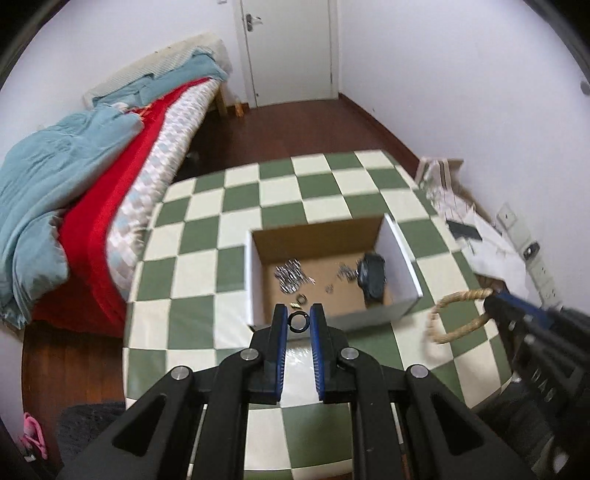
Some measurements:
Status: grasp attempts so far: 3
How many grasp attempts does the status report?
The status reports 3 grasp attempts so far.
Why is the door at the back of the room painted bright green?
The door at the back isn't green; it's white.
depth from camera for the point located at (372, 275)
Roughly 25.0 centimeters.
What is the depth value of the open cardboard box located at (402, 259)?
Roughly 24.1 centimeters from the viewpoint.
How far away from the viewer does the green-and-white checked table located at (207, 229) sit?
Close to 37.6 centimeters.
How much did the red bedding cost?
I can't tell what the red bedding cost from a photo.
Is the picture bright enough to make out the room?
Yes, the room is well lit and easy to make out.
